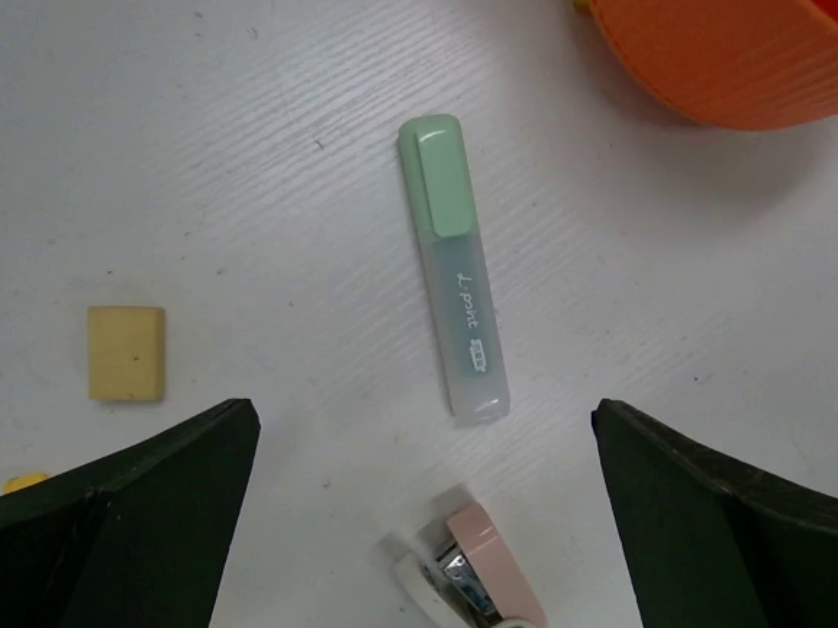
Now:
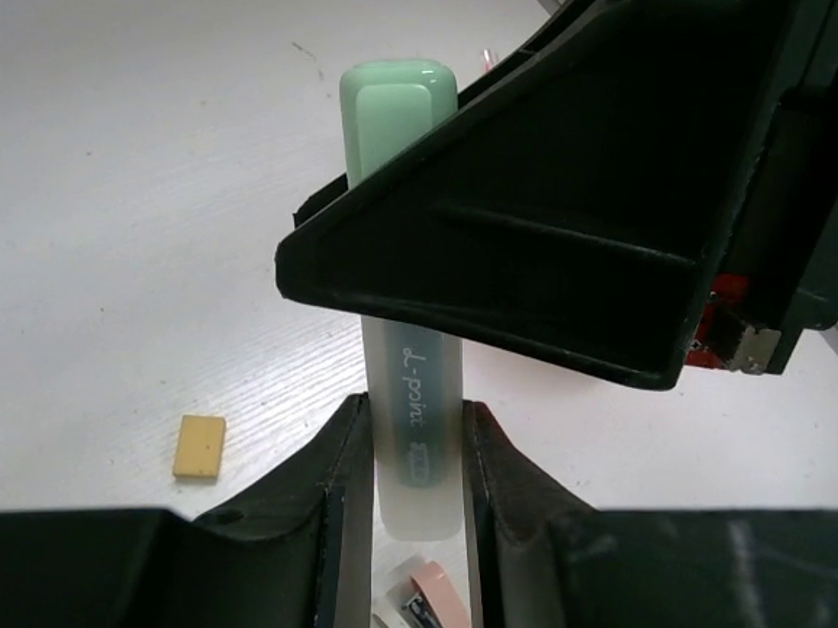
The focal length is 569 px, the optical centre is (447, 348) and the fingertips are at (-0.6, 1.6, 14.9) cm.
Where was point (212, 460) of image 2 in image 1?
[147, 377]
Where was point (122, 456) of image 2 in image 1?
[12, 365]
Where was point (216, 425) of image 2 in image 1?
[145, 323]
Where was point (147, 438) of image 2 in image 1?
[44, 338]
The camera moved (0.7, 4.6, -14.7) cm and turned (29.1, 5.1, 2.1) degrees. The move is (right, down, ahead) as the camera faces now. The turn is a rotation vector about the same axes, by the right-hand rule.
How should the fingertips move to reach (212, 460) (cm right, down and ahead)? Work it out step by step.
Match in image 1: (147, 377)
Lens distortion: small
Without the rotation = (147, 377) rotated by (-29.1, -5.1, -2.1) degrees = (19, 733)
Disparity in y = 733 - 460 = 273 px
Pixels from centre = 733 - 348 = 385 px
Depth = (focal length × move down - pixels from centre × move ahead) / disparity = (569 × 4.6 - 385 × (-14.7)) / 273 = (2617.4 - (-5659.5)) / 273 = 8276.9 / 273 = 30.3 cm
Right of the camera = (x - centre x) × depth / focal length = (212 - 447) × 30.3 / 569 = -12.5 cm
Down from the camera = (y - centre y) × depth / focal length = (460 - 348) × 30.3 / 569 = 6.0 cm
Offset = (right, down, depth) - fingertips = (-12.5, 6.0, 30.3) - (-0.6, 1.6, 14.9) = (-11.9, 4.4, 15.4) cm
Between the fingers? no
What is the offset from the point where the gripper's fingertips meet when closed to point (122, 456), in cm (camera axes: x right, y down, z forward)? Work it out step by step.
Match in image 1: (12, 365)
Lens distortion: small
Without the rotation = (12, 365) rotated by (-29.1, -5.1, -2.1) degrees = (-160, 728)
Disparity in x = -160 - 122 = -282 px
Pixels from centre = -160 - 447 = -607 px
Depth = (focal length × move right - pixels from centre × move ahead) / disparity = (569 × 0.7 - (-607) × (-14.7)) / (-282) = (398.3 - 8922.9) / (-282) = -8524.6 / (-282) = 30.2 cm
Right of the camera ≈ -17.5 cm
Down from the camera ≈ 5.7 cm
Offset = (right, down, depth) - fingertips = (-17.5, 5.7, 30.2) - (-0.6, 1.6, 14.9) = (-16.9, 4.1, 15.3) cm
Between the fingers? no
